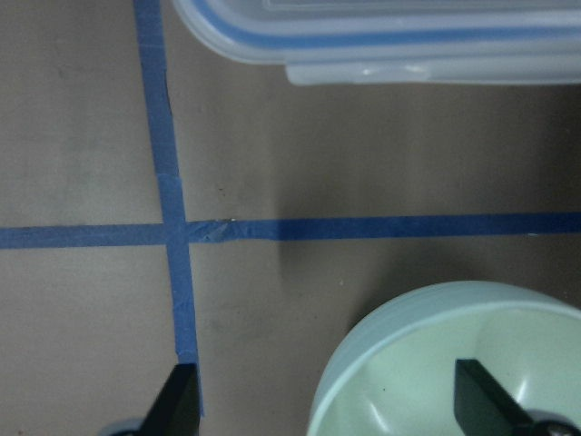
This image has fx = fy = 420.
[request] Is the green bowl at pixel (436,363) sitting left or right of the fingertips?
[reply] right
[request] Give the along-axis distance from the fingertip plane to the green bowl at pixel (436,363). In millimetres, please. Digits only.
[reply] 42
